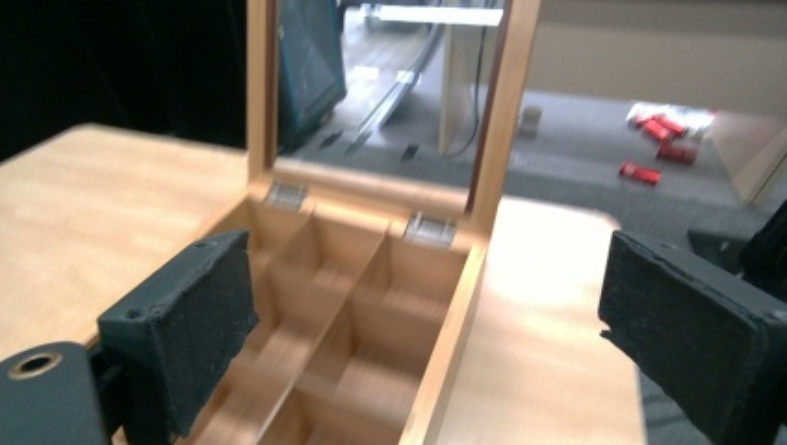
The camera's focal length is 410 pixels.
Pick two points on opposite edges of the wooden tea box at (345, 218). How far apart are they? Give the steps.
True span ≈ 21.1 cm
Edge pixels: (238, 197), (487, 247)
Span in pixels = √((487 - 238)² + (247 - 197)²) = 254 px
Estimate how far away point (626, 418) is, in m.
0.28
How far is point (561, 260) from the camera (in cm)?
39.6
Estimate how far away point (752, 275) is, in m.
1.21
